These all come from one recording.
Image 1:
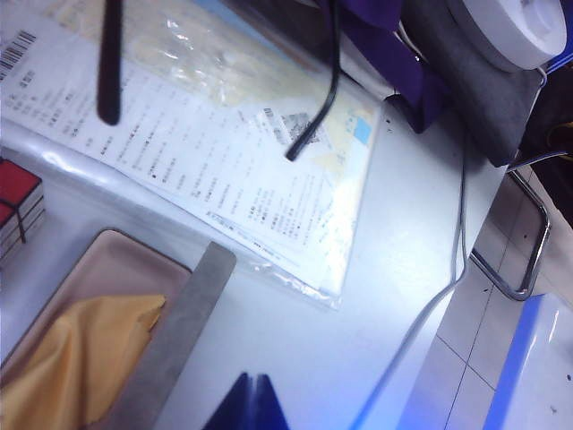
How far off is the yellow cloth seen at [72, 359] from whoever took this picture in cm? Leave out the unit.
22.0

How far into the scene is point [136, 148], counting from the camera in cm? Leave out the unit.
27.4

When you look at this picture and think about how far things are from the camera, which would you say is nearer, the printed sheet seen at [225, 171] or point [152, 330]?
point [152, 330]

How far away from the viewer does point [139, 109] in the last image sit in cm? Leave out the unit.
28.3

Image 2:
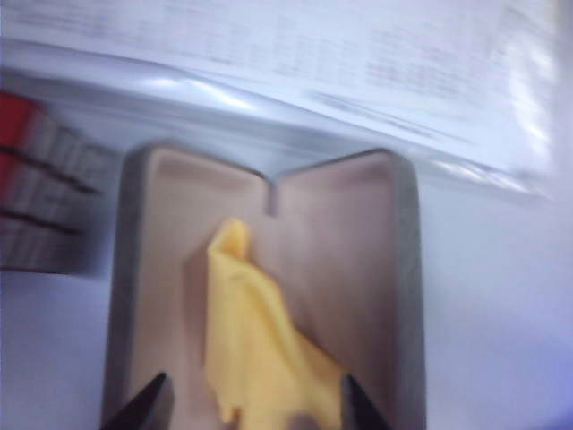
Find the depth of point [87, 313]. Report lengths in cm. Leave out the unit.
17.9

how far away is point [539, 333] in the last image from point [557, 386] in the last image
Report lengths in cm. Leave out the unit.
2.5

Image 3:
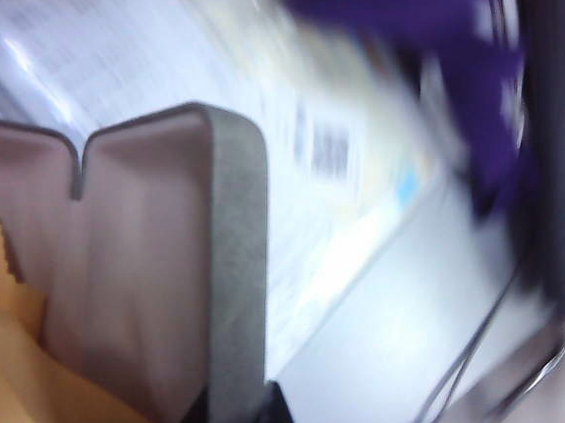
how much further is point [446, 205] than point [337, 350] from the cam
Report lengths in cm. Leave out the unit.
5.4

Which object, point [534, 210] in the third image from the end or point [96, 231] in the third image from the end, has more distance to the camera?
point [534, 210] in the third image from the end

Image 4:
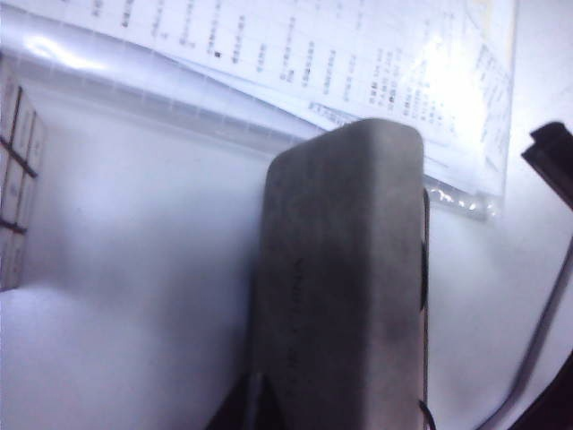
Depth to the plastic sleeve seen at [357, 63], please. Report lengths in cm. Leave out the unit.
18.9

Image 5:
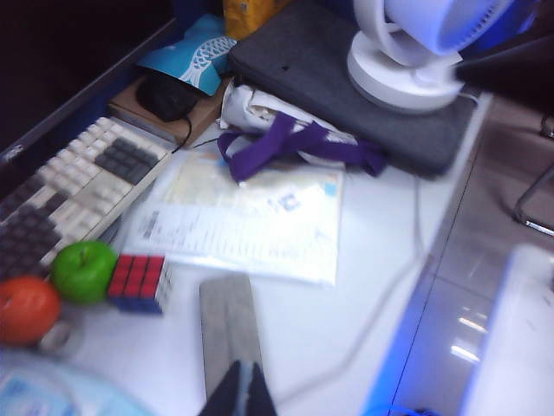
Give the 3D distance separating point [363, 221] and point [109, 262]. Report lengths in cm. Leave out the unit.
35.3

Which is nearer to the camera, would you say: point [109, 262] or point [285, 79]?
point [109, 262]

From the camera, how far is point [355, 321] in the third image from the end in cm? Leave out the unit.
29.7

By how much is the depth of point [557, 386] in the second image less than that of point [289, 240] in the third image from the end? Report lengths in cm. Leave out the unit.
7.8

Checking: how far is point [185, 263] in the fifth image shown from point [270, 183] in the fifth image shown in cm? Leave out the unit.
18.2

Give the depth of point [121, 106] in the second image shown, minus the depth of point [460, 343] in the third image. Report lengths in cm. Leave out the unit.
-15.8

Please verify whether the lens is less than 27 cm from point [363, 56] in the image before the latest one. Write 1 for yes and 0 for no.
1

